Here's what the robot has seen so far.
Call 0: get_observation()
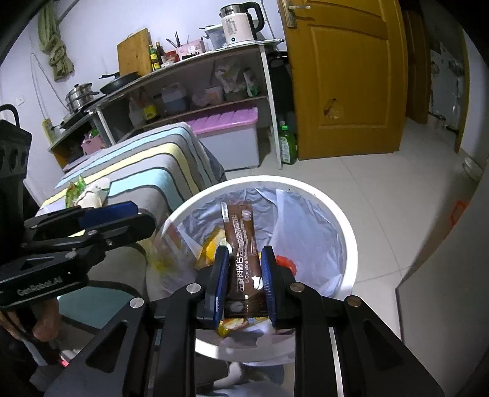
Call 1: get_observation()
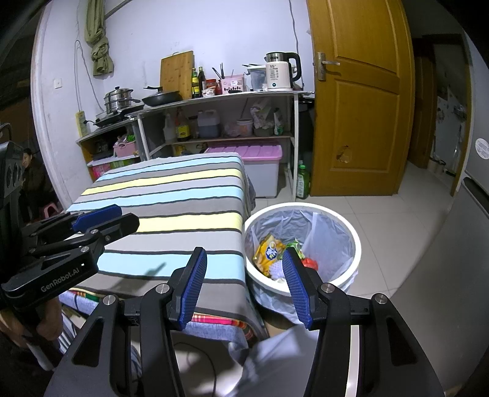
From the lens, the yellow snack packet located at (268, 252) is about 0.442 m away.
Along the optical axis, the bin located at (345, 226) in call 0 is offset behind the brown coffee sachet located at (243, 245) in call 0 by 0.060 m.
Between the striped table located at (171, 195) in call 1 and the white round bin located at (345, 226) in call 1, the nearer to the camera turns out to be the white round bin.
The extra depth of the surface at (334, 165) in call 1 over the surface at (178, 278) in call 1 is 1.063 m.
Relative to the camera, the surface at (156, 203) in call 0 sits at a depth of 0.240 m.
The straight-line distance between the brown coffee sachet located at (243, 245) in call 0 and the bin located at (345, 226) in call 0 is 0.128 m.
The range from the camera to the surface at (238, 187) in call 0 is 0.288 m.
